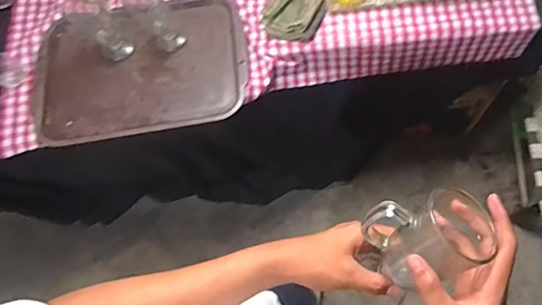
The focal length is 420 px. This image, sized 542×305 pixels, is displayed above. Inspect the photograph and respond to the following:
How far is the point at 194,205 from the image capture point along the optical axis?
158.8cm

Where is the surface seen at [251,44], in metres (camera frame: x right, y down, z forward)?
(-0.038, -0.235, 0.908)

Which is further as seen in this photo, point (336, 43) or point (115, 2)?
point (115, 2)

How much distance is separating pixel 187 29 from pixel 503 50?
0.711m

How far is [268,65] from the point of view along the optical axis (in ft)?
2.910

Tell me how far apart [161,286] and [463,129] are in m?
1.191

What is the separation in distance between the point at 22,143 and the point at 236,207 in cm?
76.9

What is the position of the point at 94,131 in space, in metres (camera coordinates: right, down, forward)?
(-0.340, -0.046, 0.904)

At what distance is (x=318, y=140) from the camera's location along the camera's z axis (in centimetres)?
159.4

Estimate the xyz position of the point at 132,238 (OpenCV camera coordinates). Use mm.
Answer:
(-454, 283, 1581)

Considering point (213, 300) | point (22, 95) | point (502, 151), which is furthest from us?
point (502, 151)

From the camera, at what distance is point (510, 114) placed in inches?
55.77

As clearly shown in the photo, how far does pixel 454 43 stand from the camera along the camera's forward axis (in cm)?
83.3

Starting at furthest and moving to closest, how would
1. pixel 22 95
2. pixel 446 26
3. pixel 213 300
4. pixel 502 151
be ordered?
pixel 502 151 → pixel 22 95 → pixel 446 26 → pixel 213 300

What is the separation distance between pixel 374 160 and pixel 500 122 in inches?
19.81

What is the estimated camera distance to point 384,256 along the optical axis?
41.5 centimetres

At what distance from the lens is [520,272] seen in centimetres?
137.5

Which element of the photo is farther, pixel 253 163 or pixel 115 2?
pixel 253 163

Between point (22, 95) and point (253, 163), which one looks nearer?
point (22, 95)

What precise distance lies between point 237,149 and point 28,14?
0.799 metres

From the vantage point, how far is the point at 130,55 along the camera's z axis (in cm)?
96.3

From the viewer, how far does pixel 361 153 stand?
1.517m

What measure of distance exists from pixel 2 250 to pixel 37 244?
92mm
